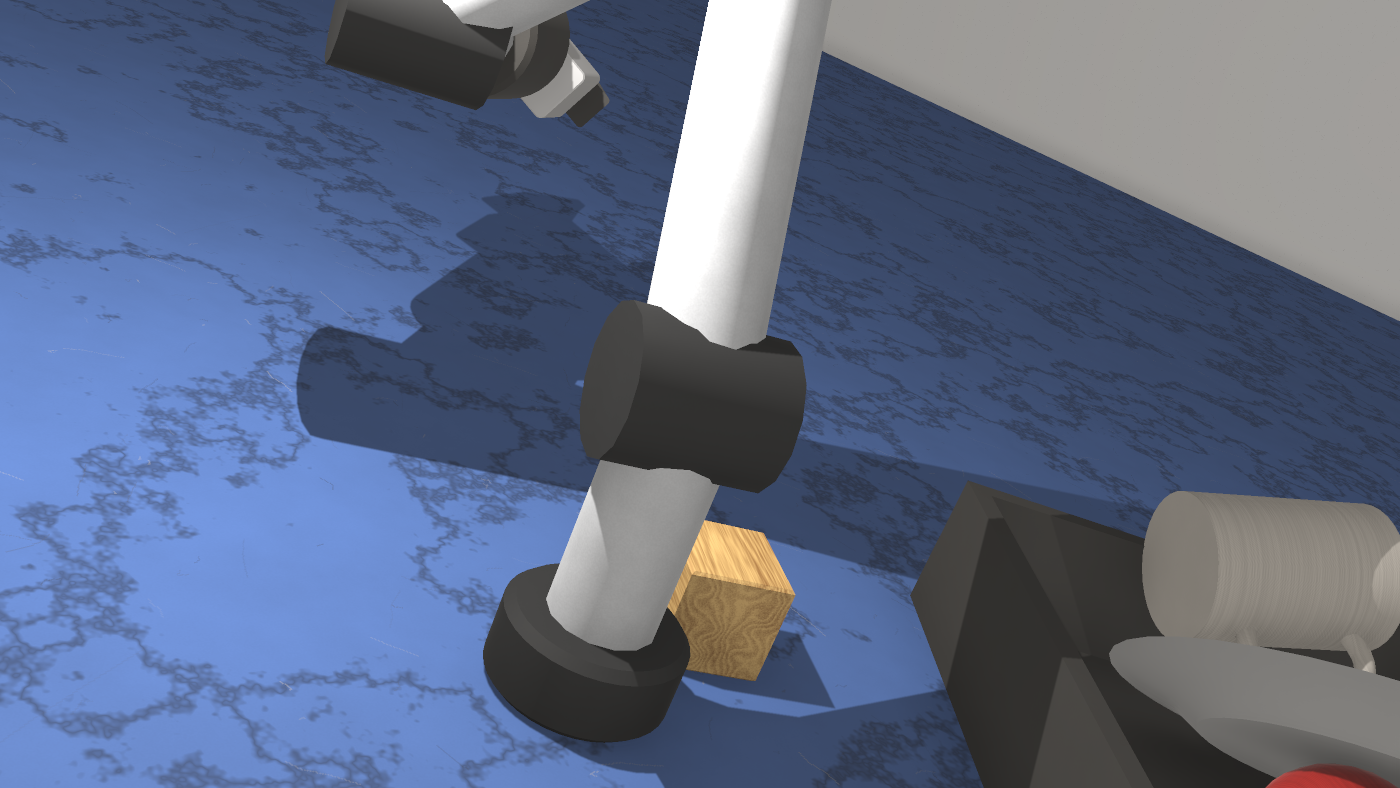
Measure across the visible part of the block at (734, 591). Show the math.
Real span ≈ 7.0 cm
Edge pixels: (701, 671), (760, 532)
Apparent span = √((760 - 701)² + (671 - 532)²) = 151 px
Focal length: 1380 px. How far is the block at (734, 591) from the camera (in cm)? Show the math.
Distance from the camera = focal length · real span / apparent span = 1380 · 7.0 / 151 = 64.0 cm
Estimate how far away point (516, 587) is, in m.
0.548
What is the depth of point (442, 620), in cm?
57.1
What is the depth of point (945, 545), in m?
0.733
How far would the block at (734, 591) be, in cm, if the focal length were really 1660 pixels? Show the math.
Distance from the camera = focal length · real span / apparent span = 1660 · 7.0 / 151 = 77.0 cm
